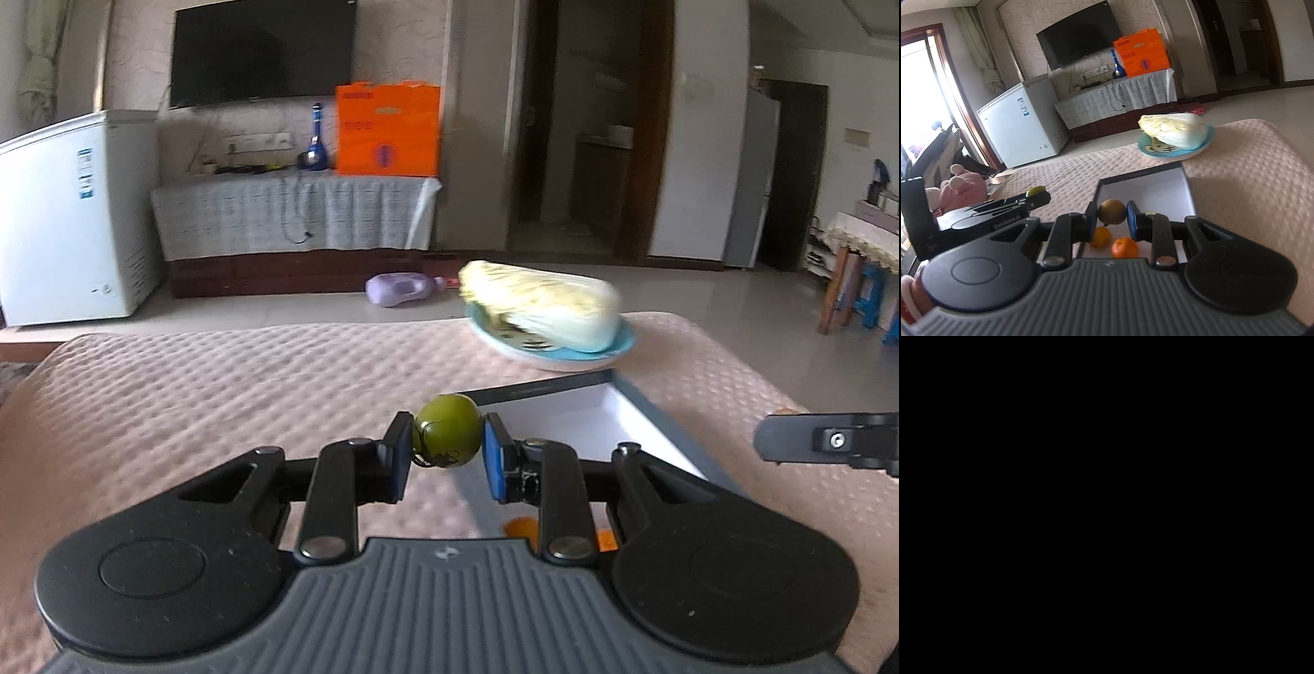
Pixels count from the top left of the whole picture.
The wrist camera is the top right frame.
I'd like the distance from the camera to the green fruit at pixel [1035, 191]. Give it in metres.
0.251m.
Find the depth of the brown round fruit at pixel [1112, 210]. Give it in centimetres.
12.9cm.
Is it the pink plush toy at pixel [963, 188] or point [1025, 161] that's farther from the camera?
Point [1025, 161].
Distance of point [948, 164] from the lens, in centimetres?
98.8cm.
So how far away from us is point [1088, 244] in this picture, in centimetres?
28.4cm.
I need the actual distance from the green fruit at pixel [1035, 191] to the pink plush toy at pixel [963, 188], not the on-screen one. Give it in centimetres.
46.6cm.
